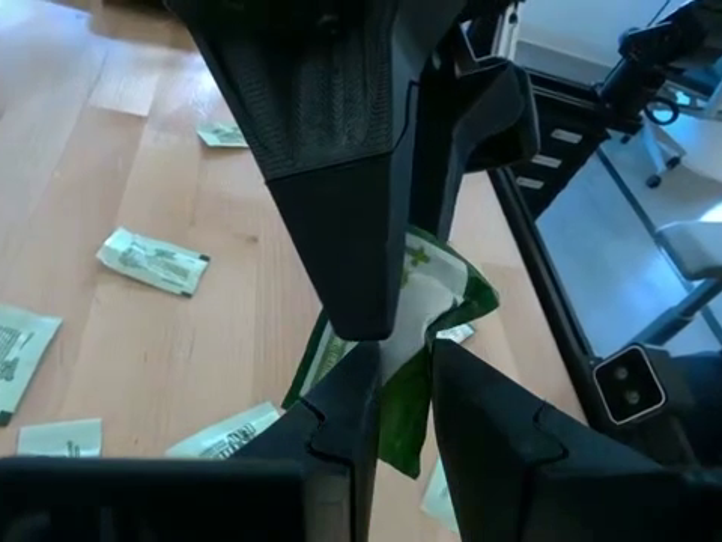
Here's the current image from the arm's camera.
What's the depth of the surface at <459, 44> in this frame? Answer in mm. 140 millimetres
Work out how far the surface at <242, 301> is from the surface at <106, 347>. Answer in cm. 8.4 centimetres
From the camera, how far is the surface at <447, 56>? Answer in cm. 13.5 centimetres
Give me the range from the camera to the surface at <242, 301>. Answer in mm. 310 millimetres
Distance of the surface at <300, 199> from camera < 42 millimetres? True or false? false
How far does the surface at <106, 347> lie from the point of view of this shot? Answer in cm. 26.1 centimetres
